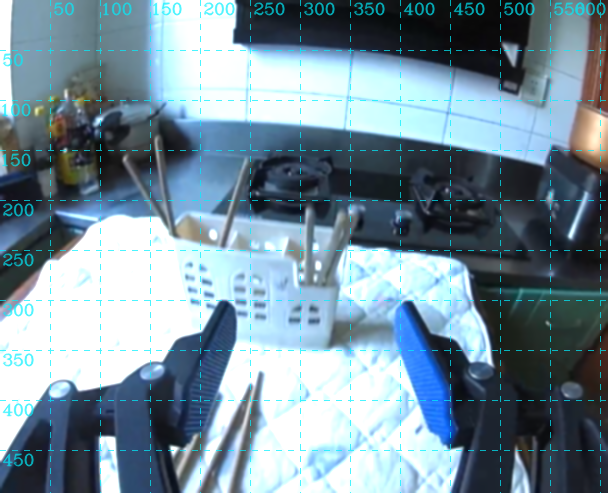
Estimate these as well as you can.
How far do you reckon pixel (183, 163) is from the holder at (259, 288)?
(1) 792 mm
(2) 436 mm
(1)
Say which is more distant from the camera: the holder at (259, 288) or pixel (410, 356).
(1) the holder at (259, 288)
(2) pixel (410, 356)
(1)
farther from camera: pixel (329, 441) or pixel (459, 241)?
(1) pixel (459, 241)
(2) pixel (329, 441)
(1)
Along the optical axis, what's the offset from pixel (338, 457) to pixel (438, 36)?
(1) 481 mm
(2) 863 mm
(1)
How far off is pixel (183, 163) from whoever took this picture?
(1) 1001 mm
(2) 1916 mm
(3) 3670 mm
(1)
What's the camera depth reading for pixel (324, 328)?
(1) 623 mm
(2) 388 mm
(2)
